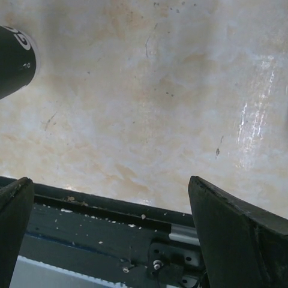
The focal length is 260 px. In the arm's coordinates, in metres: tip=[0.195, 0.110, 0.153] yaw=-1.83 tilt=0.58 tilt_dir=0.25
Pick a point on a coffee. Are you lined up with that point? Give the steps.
Coffee: pixel (4, 57)
Spot straight below the gripper: (153, 118)
Offset right in the picture ≈ -0.122 m
Offset up in the picture ≈ 0.064 m
Picture right, in the arm's axes = (cos(yaw), sin(yaw)) = (cos(-1.83), sin(-1.83)) = (-0.256, -0.967)
Picture up, in the arm's axes = (-sin(yaw), cos(yaw)) = (0.967, -0.256)
Move = offset right * picture right + offset up * picture up = -0.122 * (-0.256, -0.967) + 0.064 * (0.967, -0.256) = (0.093, 0.102) m
Goal = tip + move = (0.195, 0.110) + (0.093, 0.102) = (0.288, 0.212) m
Length of the move = sqrt(0.093^2 + 0.102^2) = 0.138 m
Lined up (within 0.02 m)? 0.138 >= 0.02, so no
